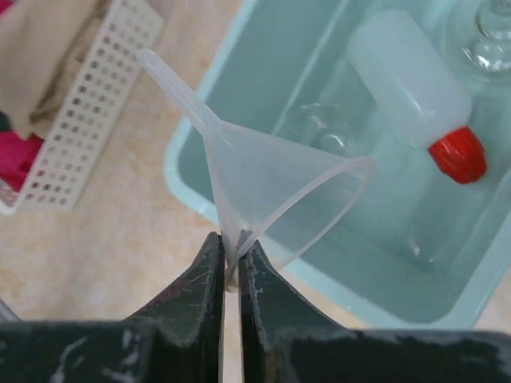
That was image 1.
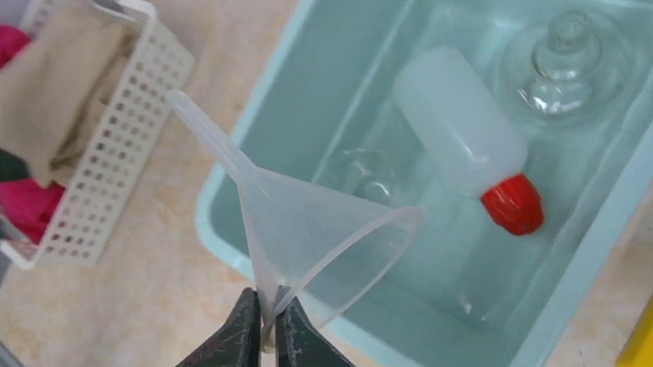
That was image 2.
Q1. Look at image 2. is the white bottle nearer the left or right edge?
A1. Right.

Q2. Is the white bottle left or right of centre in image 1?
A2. Right.

